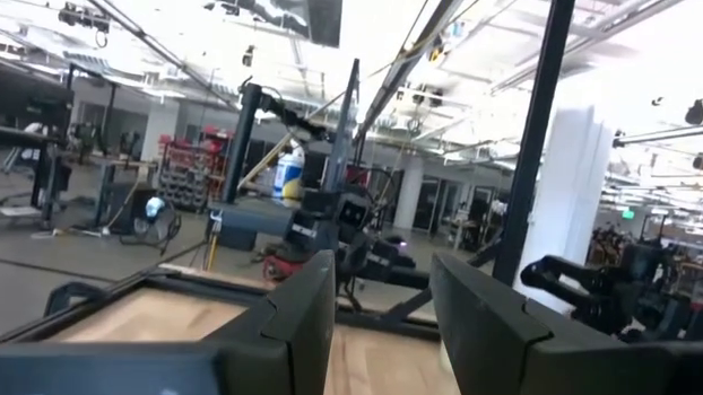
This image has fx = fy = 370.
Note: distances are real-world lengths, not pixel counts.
Any idea how far the spot at (472, 42) is from the spot at (419, 141)?
Answer: approx. 1.56 metres
Tell me if the spot at (462, 115) is nearer to the camera than 9 metres. Yes or no?
Answer: yes
How do the spot at (472, 42) and the spot at (419, 141) compare, which is closer to the camera?
Answer: the spot at (472, 42)
Tell me the distance from the viewpoint to the spot at (649, 212).
Answer: approx. 4.70 metres
